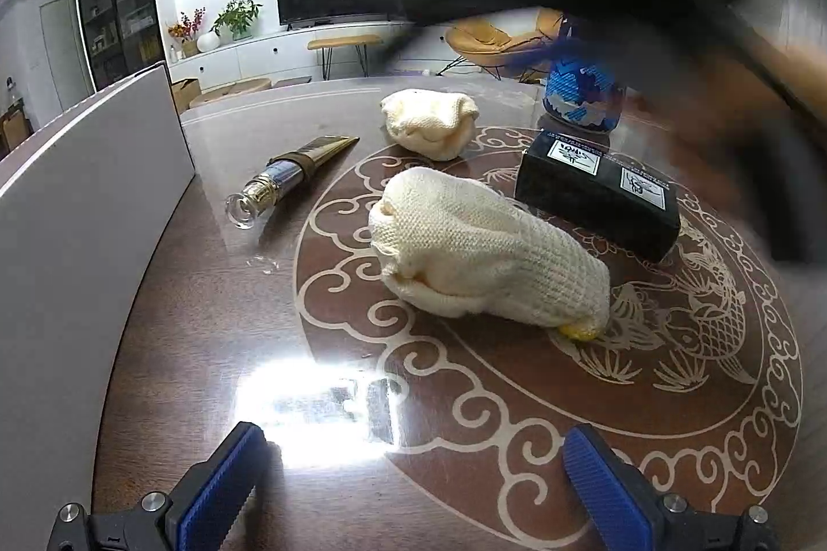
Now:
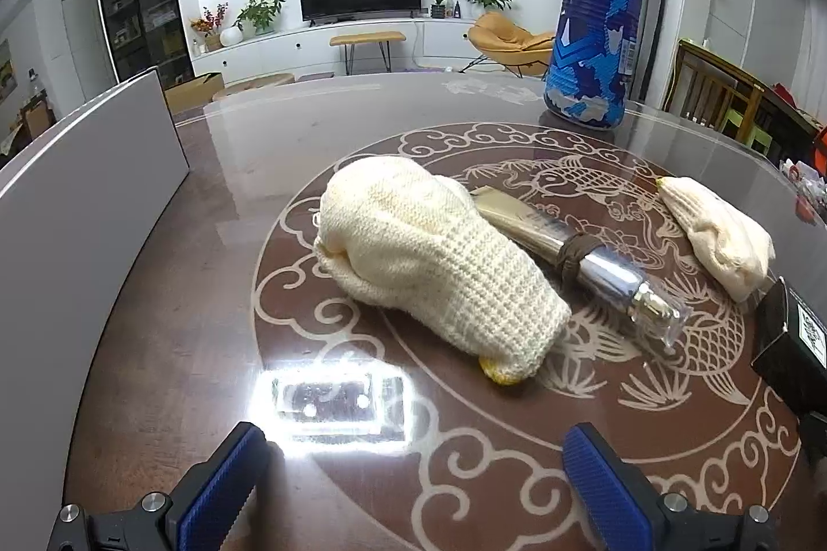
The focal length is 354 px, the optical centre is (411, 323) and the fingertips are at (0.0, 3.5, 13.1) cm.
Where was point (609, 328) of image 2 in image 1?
[636, 321]
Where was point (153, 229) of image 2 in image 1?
[163, 235]
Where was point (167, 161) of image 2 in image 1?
[173, 163]
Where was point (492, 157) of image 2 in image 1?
[507, 161]
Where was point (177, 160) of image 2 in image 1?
[184, 162]
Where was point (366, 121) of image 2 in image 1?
[371, 124]
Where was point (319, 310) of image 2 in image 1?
[372, 313]
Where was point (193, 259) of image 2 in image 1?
[219, 264]
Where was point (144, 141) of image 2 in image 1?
[150, 140]
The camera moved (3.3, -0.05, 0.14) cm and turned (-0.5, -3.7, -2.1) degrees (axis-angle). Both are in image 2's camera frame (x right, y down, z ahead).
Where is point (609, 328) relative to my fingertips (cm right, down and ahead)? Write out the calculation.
In image 1: (636, 321)
Lens distortion: too large to triangulate
Depth ≈ 14.4 cm
Right of the camera ≈ 9.1 cm
Down from the camera ≈ 0.2 cm
Offset = (right, down, depth) - fingertips = (9.1, 0.2, 14.4) - (0.0, 3.5, 13.1) = (9.1, -3.3, 1.3) cm
Between the fingers? no
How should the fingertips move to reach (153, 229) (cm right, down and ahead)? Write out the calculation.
In image 1: (163, 235)
Lens distortion: too large to triangulate
Depth ≈ 19.5 cm
Right of the camera ≈ -18.2 cm
Down from the camera ≈ -6.7 cm
Offset = (right, down, depth) - fingertips = (-18.2, -6.7, 19.5) - (0.0, 3.5, 13.1) = (-18.2, -10.2, 6.4) cm
Between the fingers? no
